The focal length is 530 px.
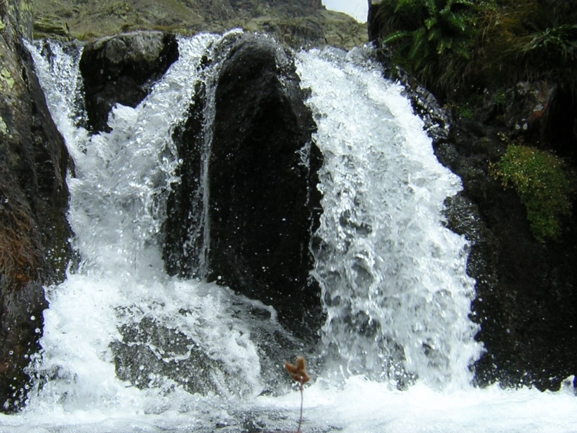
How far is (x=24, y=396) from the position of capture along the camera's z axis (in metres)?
4.70

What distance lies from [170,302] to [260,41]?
3574 millimetres

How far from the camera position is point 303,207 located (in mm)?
6726

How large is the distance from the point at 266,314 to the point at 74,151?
3.53 m

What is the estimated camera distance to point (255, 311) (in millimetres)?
6670

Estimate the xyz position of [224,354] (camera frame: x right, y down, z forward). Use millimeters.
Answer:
(-677, 1464, 5663)

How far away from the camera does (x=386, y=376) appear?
5.82 metres

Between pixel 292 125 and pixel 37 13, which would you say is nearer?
pixel 292 125

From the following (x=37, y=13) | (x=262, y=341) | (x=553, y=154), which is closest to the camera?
(x=262, y=341)

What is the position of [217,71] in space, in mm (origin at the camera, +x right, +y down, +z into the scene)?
(-982, -1989, 7323)

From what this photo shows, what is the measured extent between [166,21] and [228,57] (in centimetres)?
1862

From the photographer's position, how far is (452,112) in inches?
311

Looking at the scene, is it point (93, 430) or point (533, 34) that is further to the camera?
point (533, 34)

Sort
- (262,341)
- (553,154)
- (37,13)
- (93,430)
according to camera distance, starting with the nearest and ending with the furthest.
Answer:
1. (93,430)
2. (262,341)
3. (553,154)
4. (37,13)

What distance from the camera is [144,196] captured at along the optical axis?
23.0 feet

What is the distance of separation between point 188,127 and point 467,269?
4.07 m

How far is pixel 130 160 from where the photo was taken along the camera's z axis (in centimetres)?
721

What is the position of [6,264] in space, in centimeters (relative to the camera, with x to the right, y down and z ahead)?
(-269, 46, 503)

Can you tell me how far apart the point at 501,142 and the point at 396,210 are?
198cm

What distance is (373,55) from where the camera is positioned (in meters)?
8.94

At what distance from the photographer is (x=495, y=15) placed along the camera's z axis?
8122 millimetres

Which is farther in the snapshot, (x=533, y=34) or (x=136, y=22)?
(x=136, y=22)

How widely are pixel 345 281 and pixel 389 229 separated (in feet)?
2.77
